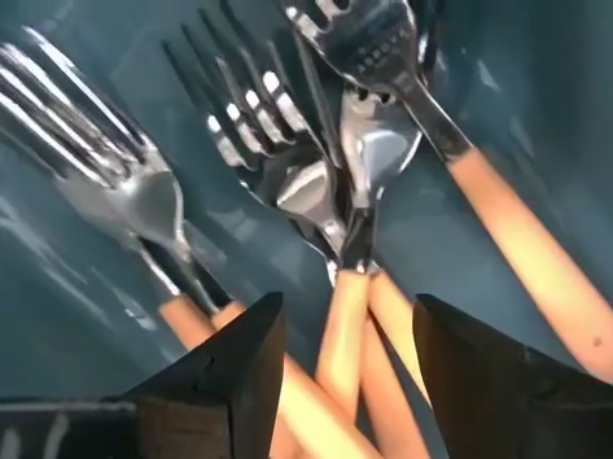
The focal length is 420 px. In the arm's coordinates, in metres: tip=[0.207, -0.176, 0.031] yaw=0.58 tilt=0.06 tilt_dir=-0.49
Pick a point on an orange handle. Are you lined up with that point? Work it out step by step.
Orange handle: pixel (577, 311)
Going straight down, the gripper lands at: (342, 269)
Offset right in the picture ≈ 0.076 m
Offset up in the picture ≈ -0.014 m
Picture right, in the arm's axes = (cos(yaw), sin(yaw)) = (cos(0.58), sin(0.58)) = (0.836, 0.548)
Picture up, in the arm's axes = (-sin(yaw), cos(yaw)) = (-0.548, 0.836)
Move = offset right * picture right + offset up * picture up = 0.076 * (0.836, 0.548) + (-0.014) * (-0.548, 0.836) = (0.071, 0.030) m
Target = tip + move = (0.207, -0.176) + (0.071, 0.030) = (0.278, -0.146) m
Distance to move = sqrt(0.071^2 + 0.030^2) = 0.077 m
Lined up (within 0.02 m)? 0.077 >= 0.02, so no
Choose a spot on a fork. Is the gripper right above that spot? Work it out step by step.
Fork: pixel (30, 96)
Going straight down, the gripper lands at: (342, 269)
Offset right in the picture ≈ -0.093 m
Offset up in the picture ≈ 0.052 m
Picture right, in the arm's axes = (cos(yaw), sin(yaw)) = (cos(0.58), sin(0.58)) = (0.836, 0.548)
Picture up, in the arm's axes = (-sin(yaw), cos(yaw)) = (-0.548, 0.836)
Move = offset right * picture right + offset up * picture up = -0.093 * (0.836, 0.548) + 0.052 * (-0.548, 0.836) = (-0.106, -0.007) m
Target = tip + move = (0.207, -0.176) + (-0.106, -0.007) = (0.101, -0.183) m
Distance to move = sqrt((-0.106)^2 + (-0.007)^2) = 0.106 m
Lined up (within 0.02 m)? 0.106 >= 0.02, so no
